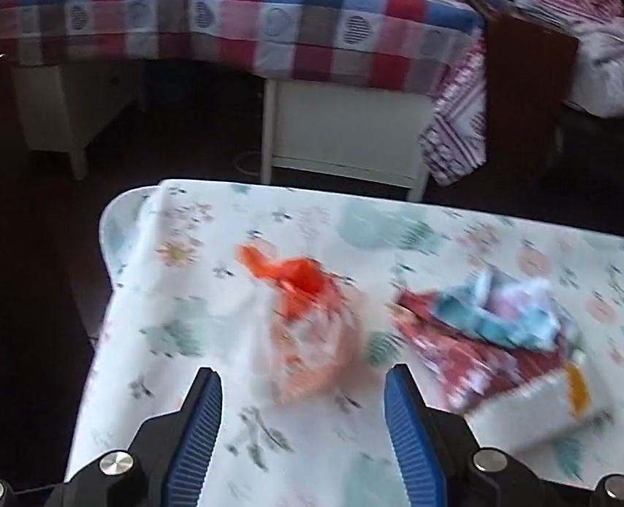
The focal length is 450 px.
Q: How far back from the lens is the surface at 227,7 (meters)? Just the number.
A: 0.75
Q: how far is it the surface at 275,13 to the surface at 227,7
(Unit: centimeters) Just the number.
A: 9
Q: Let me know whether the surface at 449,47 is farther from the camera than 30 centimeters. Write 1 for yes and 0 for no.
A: 1
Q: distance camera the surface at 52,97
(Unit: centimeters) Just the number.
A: 92
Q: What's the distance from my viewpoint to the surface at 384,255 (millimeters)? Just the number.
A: 262
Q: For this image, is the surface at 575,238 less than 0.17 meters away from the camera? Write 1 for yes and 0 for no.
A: 0
